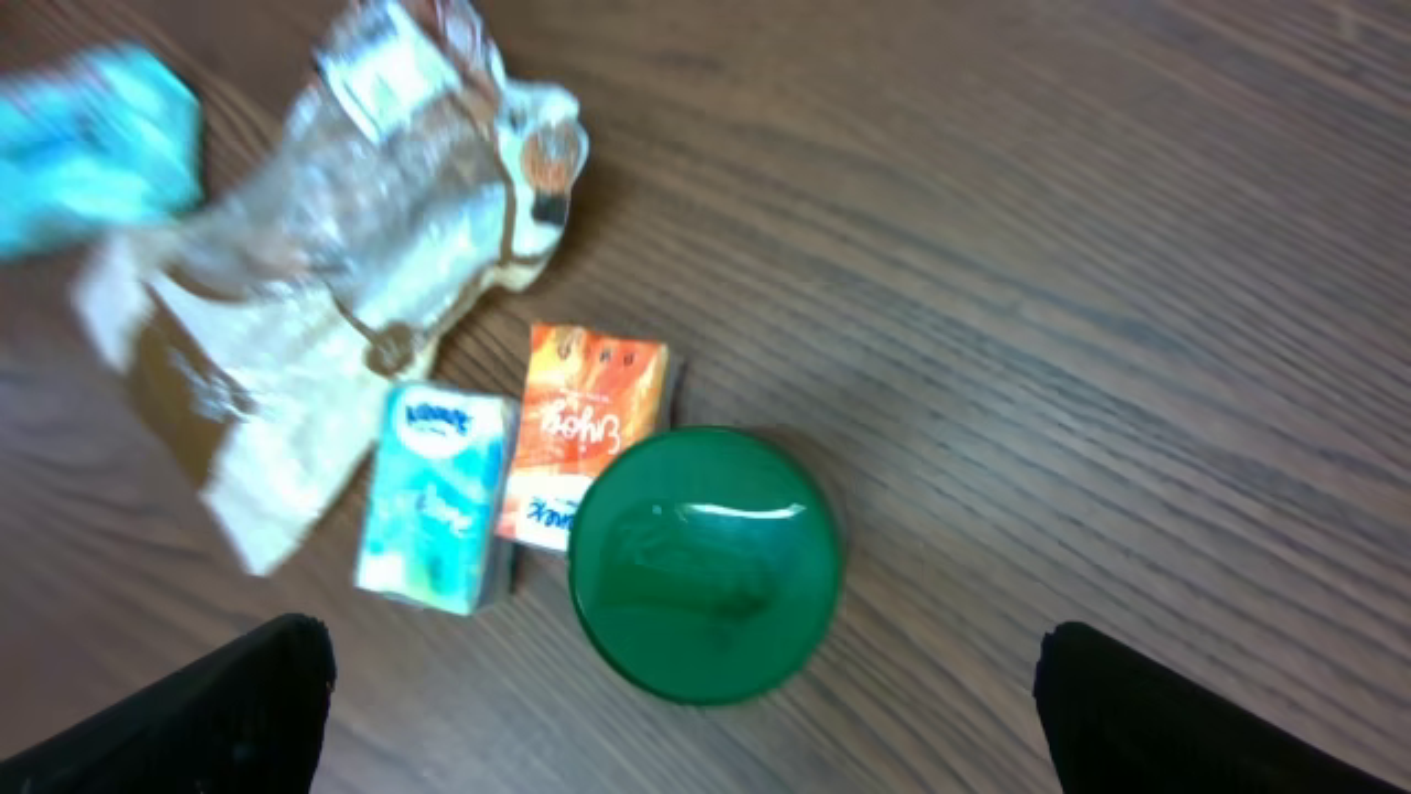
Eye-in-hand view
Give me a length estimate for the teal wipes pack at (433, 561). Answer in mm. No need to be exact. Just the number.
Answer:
73
